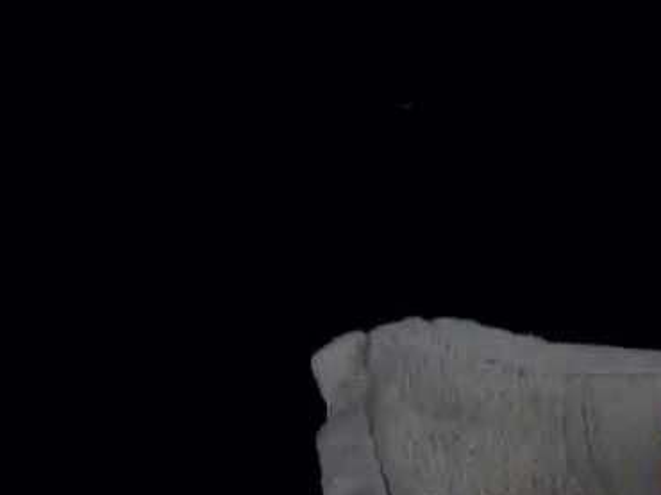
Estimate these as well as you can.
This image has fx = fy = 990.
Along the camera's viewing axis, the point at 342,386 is 21.7 cm out.
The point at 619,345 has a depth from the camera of 22.9 cm.
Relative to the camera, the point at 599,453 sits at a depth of 21.0 cm.
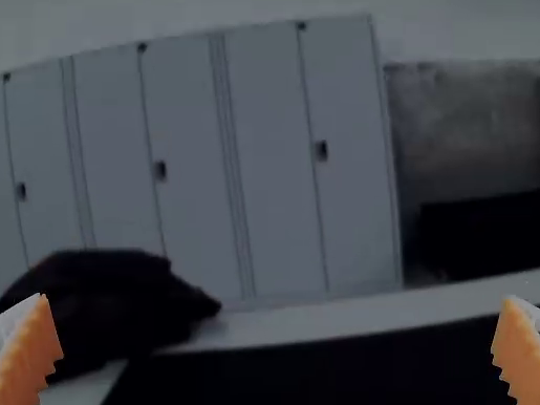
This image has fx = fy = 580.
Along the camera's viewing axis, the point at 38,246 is 368.1 cm out.
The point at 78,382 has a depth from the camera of 84.0 cm.
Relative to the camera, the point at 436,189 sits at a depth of 408.3 cm.
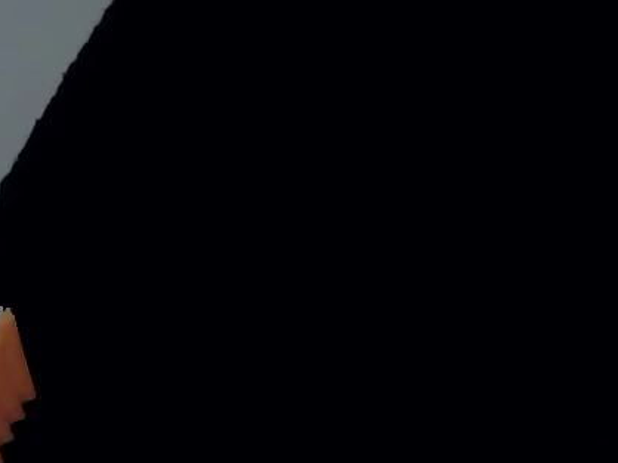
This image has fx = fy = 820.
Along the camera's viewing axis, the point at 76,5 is 47.5 cm out.
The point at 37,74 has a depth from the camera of 43.2 cm.
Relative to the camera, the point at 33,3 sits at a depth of 48.1 cm.
